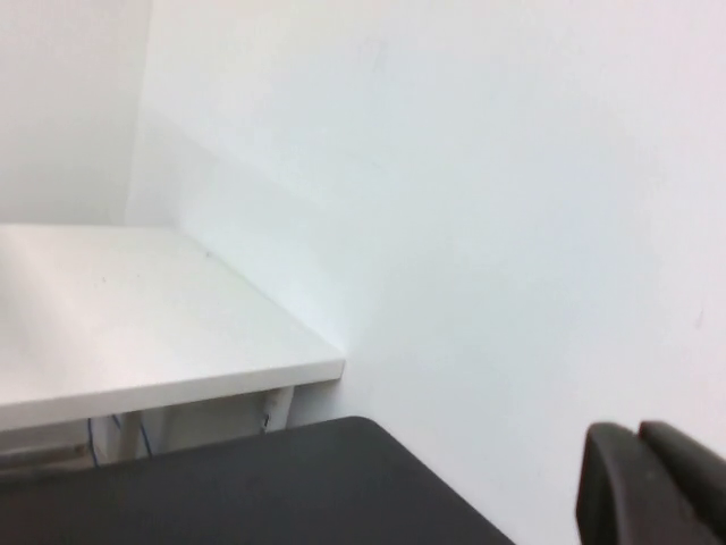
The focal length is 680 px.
nearer the camera, the point at x=320, y=487 or the white table at x=148, y=330: The point at x=320, y=487.
greater camera distance (the point at x=201, y=127, the point at x=385, y=53): The point at x=201, y=127.
the point at x=591, y=87 depth value: 66 cm.
